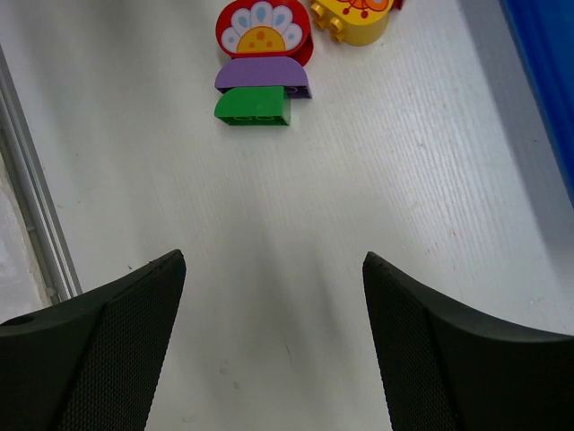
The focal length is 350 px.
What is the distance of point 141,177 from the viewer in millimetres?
284

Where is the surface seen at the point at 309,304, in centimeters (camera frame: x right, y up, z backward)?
(1.7, -6.4, -26.7)

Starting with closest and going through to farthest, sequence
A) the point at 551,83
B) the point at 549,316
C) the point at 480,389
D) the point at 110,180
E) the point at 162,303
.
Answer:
the point at 480,389, the point at 162,303, the point at 551,83, the point at 549,316, the point at 110,180

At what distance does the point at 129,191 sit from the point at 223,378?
0.170 metres

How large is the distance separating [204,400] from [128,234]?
0.150 m

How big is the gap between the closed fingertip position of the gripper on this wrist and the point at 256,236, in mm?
123

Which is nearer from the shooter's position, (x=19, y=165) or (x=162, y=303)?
(x=162, y=303)

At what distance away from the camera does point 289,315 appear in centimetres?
27.0

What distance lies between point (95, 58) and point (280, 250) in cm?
21.8

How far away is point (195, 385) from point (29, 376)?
9.89 inches

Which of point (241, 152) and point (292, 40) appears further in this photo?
point (241, 152)

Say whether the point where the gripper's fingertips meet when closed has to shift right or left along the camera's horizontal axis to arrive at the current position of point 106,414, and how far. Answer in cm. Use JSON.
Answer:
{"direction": "left", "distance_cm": 3.9}

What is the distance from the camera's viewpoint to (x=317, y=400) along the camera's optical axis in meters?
0.270

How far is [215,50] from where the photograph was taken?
0.268m

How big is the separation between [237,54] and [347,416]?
275mm

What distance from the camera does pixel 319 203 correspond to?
0.262 m

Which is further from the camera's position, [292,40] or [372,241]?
[372,241]

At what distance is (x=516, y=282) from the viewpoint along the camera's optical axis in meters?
0.243

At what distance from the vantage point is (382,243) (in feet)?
0.840

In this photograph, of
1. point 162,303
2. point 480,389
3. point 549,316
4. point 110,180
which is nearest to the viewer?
point 480,389

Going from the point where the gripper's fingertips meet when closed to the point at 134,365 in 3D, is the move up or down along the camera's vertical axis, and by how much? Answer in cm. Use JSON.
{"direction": "down", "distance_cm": 2.6}

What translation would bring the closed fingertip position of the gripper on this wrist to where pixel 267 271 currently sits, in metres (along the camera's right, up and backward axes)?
(-0.009, -0.023, -0.121)

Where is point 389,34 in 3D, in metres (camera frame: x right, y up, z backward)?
(0.073, 0.132, -0.247)

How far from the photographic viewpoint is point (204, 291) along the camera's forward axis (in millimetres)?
280

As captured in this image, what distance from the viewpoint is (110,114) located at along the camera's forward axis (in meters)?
0.285

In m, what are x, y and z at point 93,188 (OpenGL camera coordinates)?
(-0.162, 0.027, -0.291)

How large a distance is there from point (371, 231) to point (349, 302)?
0.055m
